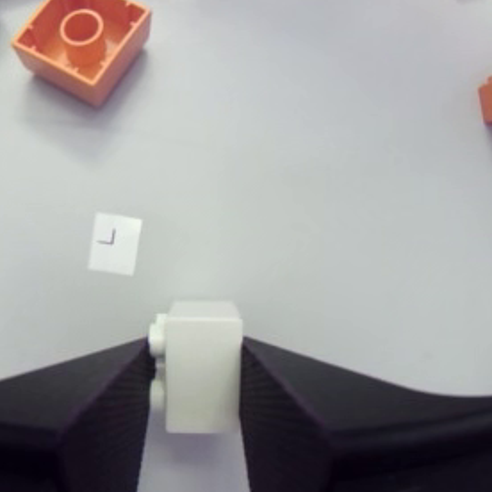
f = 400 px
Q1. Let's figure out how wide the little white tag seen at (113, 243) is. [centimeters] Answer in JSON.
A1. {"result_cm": 1.5}

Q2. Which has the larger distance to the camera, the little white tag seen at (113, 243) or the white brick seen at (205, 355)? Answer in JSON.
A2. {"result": "little white tag"}

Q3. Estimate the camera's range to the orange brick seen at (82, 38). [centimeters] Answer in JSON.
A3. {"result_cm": 11.6}

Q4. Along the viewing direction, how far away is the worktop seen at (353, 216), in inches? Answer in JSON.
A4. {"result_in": 5.5}

